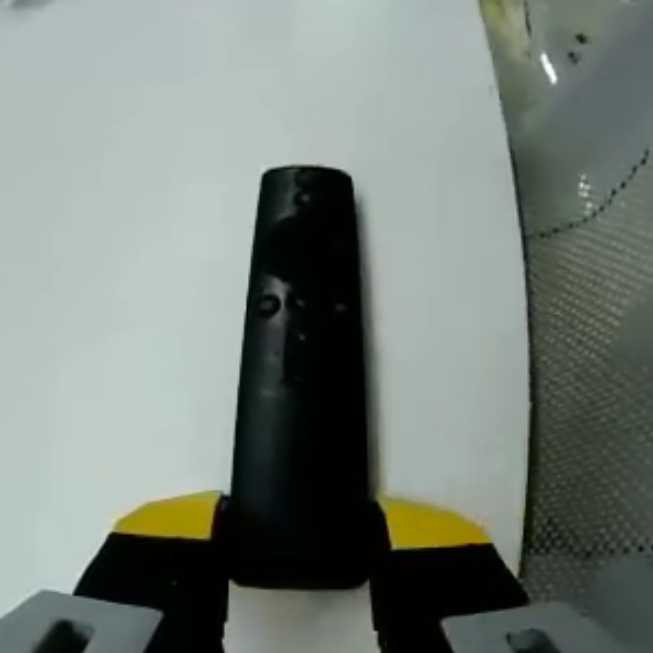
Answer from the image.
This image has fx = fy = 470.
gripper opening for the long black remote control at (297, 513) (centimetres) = 3.5
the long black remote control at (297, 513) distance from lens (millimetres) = 104
